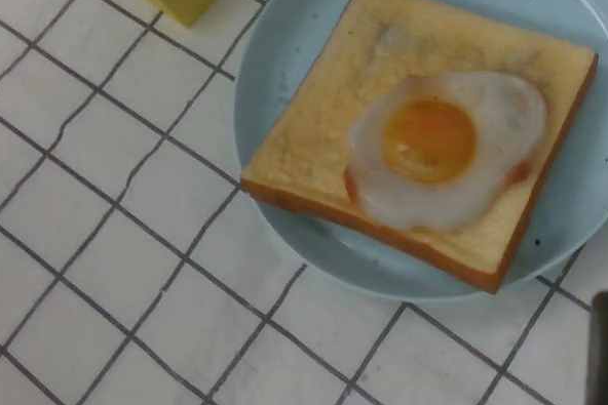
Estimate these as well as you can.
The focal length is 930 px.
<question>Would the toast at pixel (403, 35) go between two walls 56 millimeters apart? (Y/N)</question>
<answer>N</answer>
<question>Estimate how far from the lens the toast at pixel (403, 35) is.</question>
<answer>Its depth is about 415 millimeters.</answer>
